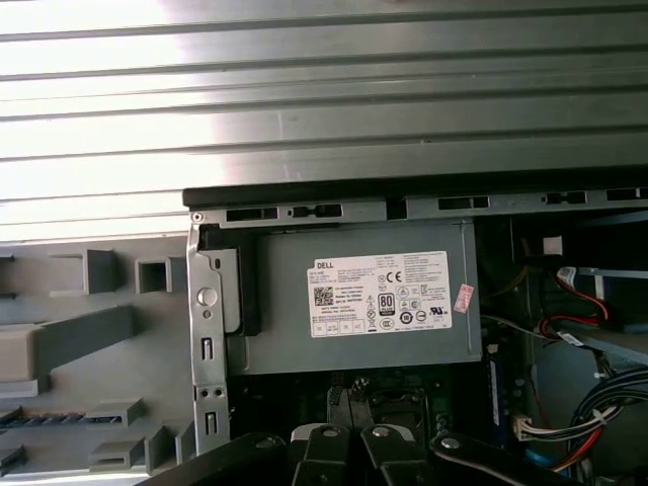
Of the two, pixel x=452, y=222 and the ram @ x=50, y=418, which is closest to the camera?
It's pixel x=452, y=222.
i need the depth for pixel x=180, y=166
Around 14.9 in.
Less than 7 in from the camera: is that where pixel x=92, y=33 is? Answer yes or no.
no
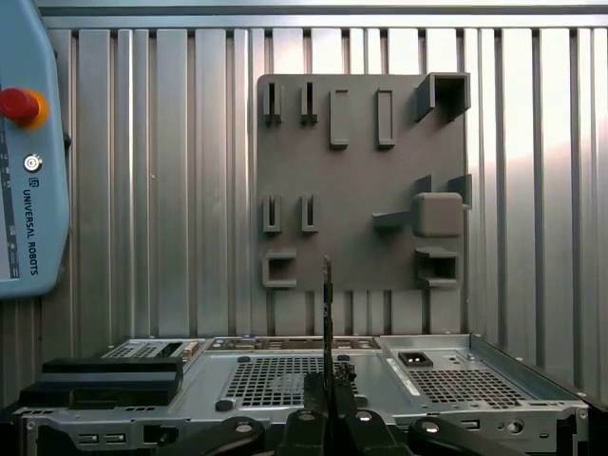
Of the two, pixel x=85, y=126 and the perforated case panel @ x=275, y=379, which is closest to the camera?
It's the perforated case panel @ x=275, y=379.
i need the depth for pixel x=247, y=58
Around 15.1 in.
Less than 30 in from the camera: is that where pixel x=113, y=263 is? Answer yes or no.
yes
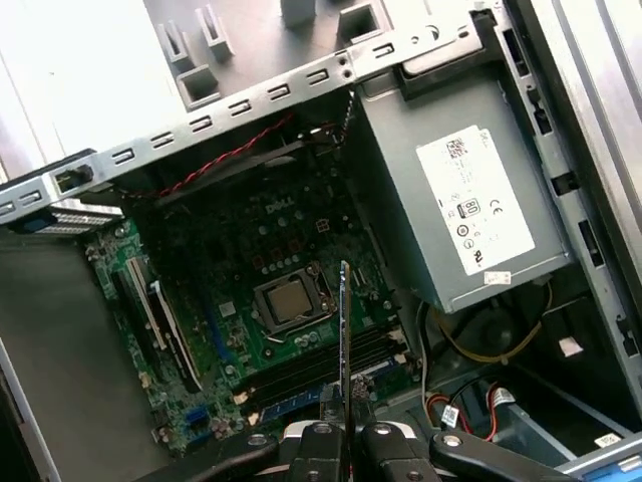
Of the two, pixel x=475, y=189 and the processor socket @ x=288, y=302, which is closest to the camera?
It's pixel x=475, y=189.
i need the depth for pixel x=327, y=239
Around 14.4 in.
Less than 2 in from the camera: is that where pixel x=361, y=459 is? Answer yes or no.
no
